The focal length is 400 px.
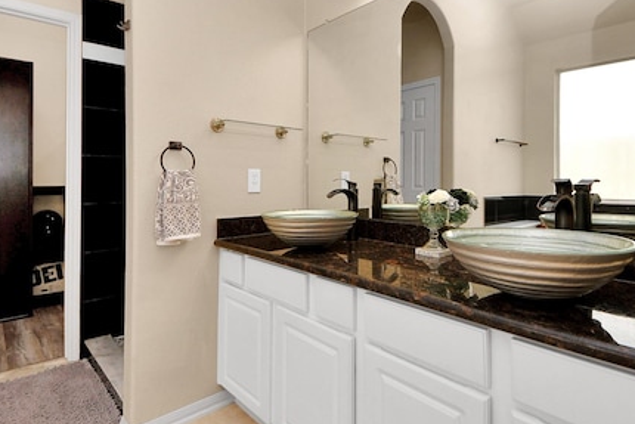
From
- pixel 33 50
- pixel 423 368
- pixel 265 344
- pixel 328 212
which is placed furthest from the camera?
pixel 33 50

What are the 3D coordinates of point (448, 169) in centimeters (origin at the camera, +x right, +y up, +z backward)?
(56, 19, -169)

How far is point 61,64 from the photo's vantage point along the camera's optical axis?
3.83 meters

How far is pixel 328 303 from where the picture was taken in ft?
4.61

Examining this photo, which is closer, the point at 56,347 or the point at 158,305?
the point at 158,305

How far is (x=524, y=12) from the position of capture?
4.60 ft

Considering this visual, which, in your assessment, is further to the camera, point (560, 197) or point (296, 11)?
point (296, 11)

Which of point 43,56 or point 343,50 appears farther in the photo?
point 43,56

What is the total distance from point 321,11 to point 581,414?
2087mm

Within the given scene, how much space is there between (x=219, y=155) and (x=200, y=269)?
1.82ft

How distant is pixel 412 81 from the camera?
1751mm

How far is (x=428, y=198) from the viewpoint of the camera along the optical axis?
1.51 meters

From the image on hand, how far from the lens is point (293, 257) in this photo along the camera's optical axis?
5.12 ft

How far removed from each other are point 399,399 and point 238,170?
1.30 meters

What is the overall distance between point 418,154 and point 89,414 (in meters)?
2.02

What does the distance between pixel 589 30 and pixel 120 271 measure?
9.80 feet

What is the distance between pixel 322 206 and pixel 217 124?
2.35ft

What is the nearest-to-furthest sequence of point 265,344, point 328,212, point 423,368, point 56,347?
point 423,368 → point 265,344 → point 328,212 → point 56,347

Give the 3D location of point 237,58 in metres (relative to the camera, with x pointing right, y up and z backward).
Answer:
(-0.41, 0.79, -1.98)

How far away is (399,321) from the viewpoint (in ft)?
3.85

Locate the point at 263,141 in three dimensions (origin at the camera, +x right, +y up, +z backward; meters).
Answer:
(-0.29, 0.39, -2.13)

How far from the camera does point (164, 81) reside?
1748 millimetres

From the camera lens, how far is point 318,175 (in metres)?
2.25
